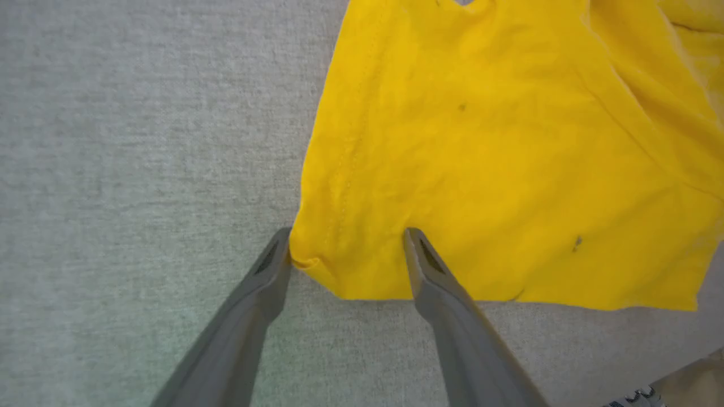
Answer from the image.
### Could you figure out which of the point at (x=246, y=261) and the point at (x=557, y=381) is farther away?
It would be the point at (x=557, y=381).

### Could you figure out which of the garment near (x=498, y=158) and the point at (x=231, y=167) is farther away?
It would be the garment near (x=498, y=158).

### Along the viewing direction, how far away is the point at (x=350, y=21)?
It's 107 mm away.

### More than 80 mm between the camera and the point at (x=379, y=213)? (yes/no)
yes

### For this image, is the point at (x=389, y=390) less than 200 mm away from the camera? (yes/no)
yes

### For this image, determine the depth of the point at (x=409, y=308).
Its depth is about 112 mm.

